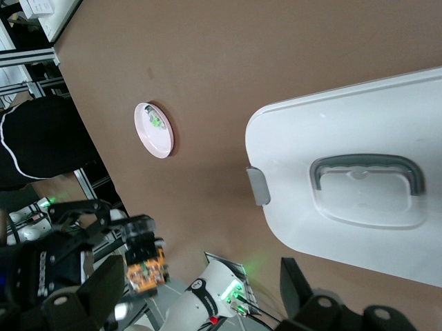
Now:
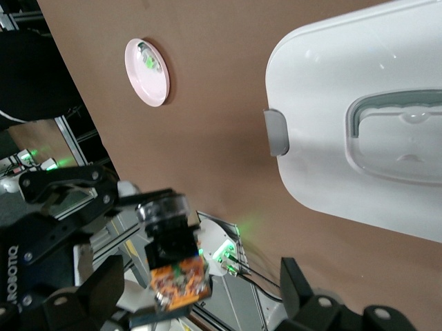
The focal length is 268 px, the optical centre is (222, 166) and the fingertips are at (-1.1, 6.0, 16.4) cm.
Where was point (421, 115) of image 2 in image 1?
[363, 173]
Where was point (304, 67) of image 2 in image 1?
[273, 136]
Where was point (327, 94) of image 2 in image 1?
[292, 156]
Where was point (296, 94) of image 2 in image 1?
[270, 155]
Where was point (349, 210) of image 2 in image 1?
[326, 251]
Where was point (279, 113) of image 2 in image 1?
[259, 170]
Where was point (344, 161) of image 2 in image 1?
[314, 209]
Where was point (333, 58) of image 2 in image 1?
[293, 130]
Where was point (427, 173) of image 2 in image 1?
[378, 218]
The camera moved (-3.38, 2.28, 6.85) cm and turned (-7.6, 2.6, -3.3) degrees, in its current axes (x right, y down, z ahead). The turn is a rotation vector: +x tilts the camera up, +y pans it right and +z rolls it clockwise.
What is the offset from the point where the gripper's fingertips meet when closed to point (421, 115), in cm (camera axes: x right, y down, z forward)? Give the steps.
In image 1: (363, 173)
Lens distortion: small
With the camera's turn undone = (363, 173) rotated by (7.6, -2.6, 3.3) degrees = (349, 145)
Parallax in x = 349 − 421 = -72 px
Pixels from centre = 349 − 222 = 127 px
Depth = (focal length × move right − pixels from centre × move ahead) ÷ parallax = (268 × (-3.38) − 127 × 6.85) ÷ (-72) = (-905.84 − 869.95) ÷ (-72) = -1775.79 ÷ (-72) = 24.7 cm
Right of the camera ≈ 18.6 cm
Down from the camera ≈ -4.8 cm
Offset = (right, down, depth) − fingertips = (18.6, -4.8, 24.7) − (-1.1, 6.0, 16.4) = (19.7, -10.8, 8.3) cm
Between the fingers? no
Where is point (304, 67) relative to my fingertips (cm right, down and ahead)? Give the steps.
In image 1: (273, 136)
Lens distortion: small
With the camera's turn undone = (273, 136) rotated by (7.6, -2.6, 3.3) degrees = (264, 102)
Parallax in x = 264 − 304 = -40 px
Pixels from centre = 264 − 222 = 42 px
Depth = (focal length × move right − pixels from centre × move ahead) ÷ parallax = (268 × (-3.38) − 42 × 6.85) ÷ (-40) = (-905.84 − 287.7) ÷ (-40) = -1193.54 ÷ (-40) = 29.8 cm
Right of the camera = (x − centre x) × depth ÷ focal length = (304 − 222) × 29.8 ÷ 268 = 9.1 cm
Down from the camera = (y − centre y) × depth ÷ focal length = (67 − 166) × 29.8 ÷ 268 = -11.0 cm
Offset = (right, down, depth) − fingertips = (9.1, -11.0, 29.8) − (-1.1, 6.0, 16.4) = (10.2, -17.0, 13.4) cm
Between the fingers? no
